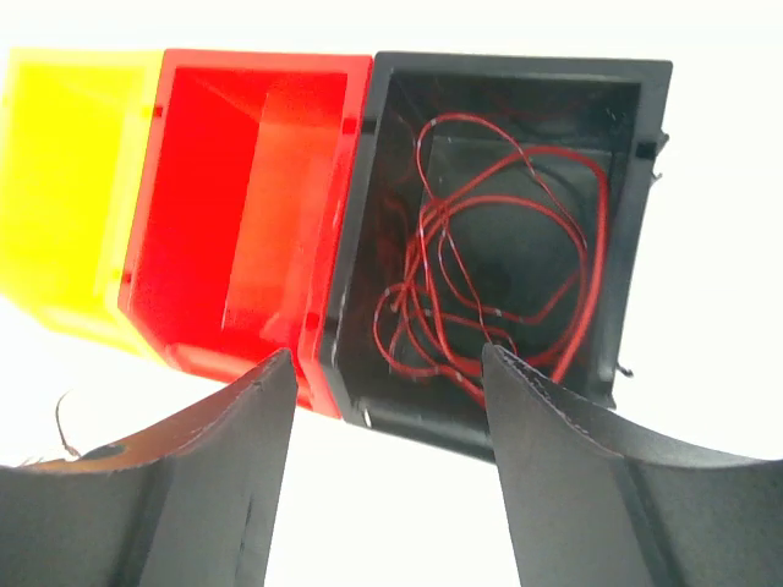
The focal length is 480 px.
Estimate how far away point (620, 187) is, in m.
0.188
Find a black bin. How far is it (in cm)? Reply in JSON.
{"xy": [596, 109], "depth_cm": 20.8}
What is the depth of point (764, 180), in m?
0.242
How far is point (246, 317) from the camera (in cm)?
32.2
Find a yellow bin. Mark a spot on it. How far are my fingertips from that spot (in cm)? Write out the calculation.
Where the fingertips would meet: at (386, 354), depth ≈ 14.9 cm
Yellow bin: at (77, 107), depth ≈ 32.1 cm
Forward = object depth - fingertip depth = 32.1 - 14.9 = 17.2 cm
Right of the fingertips ≈ -21.1 cm
Down from the fingertips ≈ -14.8 cm
Total distance = √(forward² + right² + down²) = √(17.2² + (-21.1)² + (-14.8)²) = 31.0 cm
